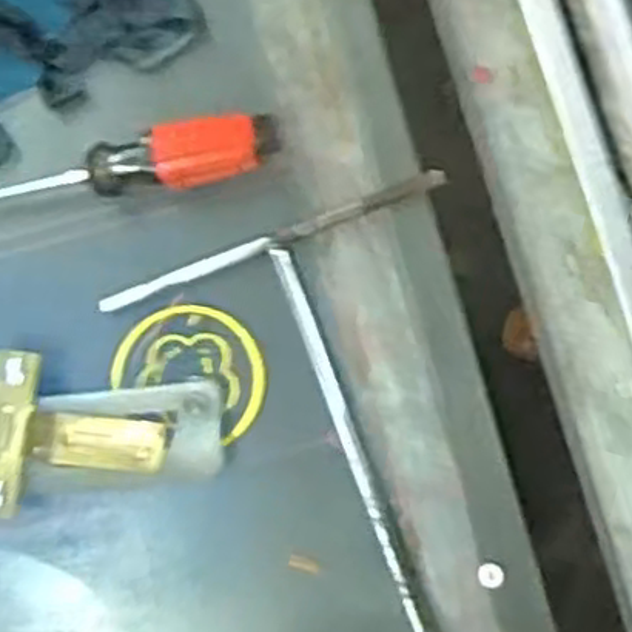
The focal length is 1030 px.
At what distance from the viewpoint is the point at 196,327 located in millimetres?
566

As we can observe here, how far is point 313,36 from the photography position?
59.0 centimetres

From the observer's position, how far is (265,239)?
0.560m

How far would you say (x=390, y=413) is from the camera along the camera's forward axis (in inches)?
21.93

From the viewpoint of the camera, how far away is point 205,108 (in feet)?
1.910

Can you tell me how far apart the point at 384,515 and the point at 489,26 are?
0.276m

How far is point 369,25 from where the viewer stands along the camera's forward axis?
1.937 ft

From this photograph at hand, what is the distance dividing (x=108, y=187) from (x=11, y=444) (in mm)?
143

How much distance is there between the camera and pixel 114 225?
57.6 cm

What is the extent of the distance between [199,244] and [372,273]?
0.097m

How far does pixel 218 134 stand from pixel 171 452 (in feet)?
0.554

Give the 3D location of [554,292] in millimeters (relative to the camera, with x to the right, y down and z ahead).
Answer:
(132, -14, 564)

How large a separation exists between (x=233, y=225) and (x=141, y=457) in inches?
5.22

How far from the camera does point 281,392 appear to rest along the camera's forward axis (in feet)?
1.826

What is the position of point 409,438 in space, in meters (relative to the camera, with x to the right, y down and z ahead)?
(0.050, 0.065, 0.555)

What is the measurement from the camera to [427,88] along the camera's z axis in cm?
88.1

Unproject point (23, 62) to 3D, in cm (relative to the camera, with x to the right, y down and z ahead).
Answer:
(-16.6, -14.5, 58.5)

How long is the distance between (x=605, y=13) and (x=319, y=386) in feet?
0.852
